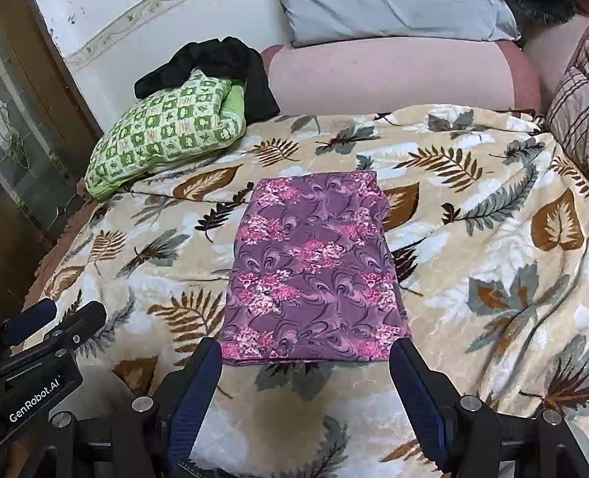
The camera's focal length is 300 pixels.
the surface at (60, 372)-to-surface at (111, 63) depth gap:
86.6 cm
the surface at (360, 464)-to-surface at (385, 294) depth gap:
10.2 cm
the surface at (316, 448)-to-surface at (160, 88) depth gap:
46.4 cm
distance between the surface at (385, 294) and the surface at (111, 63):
138.3 cm
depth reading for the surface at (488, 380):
24.2 cm
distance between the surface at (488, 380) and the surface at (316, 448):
19.9 cm
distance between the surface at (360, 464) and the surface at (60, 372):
28.8 cm
